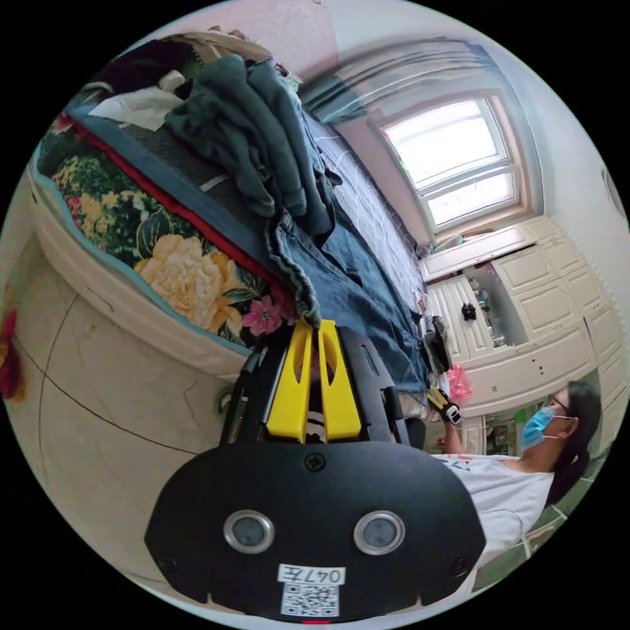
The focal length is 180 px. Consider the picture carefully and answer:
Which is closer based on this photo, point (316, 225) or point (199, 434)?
point (316, 225)

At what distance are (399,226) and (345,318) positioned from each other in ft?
8.838

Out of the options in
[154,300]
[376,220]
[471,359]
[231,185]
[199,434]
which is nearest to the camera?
[154,300]

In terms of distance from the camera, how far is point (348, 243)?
0.577m

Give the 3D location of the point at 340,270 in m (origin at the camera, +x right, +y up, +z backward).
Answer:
(0.059, 0.129, -0.468)

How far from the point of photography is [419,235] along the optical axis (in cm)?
251.2

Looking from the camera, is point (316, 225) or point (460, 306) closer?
point (316, 225)

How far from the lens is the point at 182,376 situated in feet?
1.992

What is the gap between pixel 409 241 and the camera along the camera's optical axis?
257.0 cm

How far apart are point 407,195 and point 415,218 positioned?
0.402m

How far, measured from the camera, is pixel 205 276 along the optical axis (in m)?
0.209

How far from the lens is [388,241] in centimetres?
136.2

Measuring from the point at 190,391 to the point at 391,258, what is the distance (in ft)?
4.656

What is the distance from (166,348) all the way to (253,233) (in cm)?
53.2

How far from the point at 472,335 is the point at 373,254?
1.763 metres

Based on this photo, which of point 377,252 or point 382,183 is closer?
point 377,252

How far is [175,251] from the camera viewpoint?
7.08 inches

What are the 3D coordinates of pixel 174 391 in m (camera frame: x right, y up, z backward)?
(-0.566, -0.283, -0.562)

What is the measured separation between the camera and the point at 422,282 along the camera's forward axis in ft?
7.691

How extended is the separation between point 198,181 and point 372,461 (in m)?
0.352

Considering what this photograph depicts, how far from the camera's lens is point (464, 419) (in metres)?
1.328

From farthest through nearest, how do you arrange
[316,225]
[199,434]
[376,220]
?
[376,220] → [199,434] → [316,225]

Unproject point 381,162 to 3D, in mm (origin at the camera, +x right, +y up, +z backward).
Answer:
(793, 1947, -1707)
